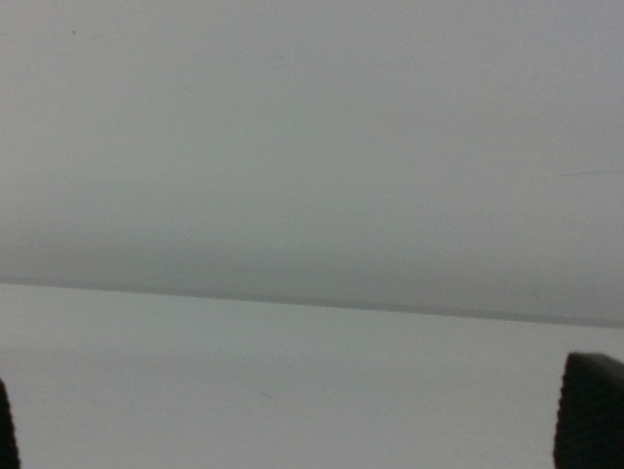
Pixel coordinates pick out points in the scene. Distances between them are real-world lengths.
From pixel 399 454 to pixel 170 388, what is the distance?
0.156m

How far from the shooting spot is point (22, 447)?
390 millimetres

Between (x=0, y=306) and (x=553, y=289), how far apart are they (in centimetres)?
48.9

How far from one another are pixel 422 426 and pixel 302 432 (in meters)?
0.082

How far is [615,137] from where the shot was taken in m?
0.623

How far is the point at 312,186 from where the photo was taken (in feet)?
2.032

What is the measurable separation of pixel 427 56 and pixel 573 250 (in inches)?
8.91

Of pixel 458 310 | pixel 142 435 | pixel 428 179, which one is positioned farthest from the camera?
pixel 458 310

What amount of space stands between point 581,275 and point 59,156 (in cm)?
48.1

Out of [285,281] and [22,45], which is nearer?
[22,45]

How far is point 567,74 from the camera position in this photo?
0.599 m

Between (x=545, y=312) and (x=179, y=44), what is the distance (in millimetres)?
414

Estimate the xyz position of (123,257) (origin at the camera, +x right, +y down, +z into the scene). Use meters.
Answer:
(-0.172, 0.021, 0.633)

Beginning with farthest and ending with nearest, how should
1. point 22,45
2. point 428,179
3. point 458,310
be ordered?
point 458,310 → point 428,179 → point 22,45

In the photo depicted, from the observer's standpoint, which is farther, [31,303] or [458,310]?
[458,310]

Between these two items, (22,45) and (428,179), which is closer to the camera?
(22,45)

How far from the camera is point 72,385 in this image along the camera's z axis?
456 millimetres

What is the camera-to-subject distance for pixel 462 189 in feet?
2.070

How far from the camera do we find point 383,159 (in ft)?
2.019

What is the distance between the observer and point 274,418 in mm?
456

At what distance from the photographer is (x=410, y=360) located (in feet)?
1.803

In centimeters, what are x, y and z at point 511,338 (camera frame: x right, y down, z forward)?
(16.7, 8.8, 60.9)

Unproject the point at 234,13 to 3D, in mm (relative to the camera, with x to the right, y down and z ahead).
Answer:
(-62, -175, 560)
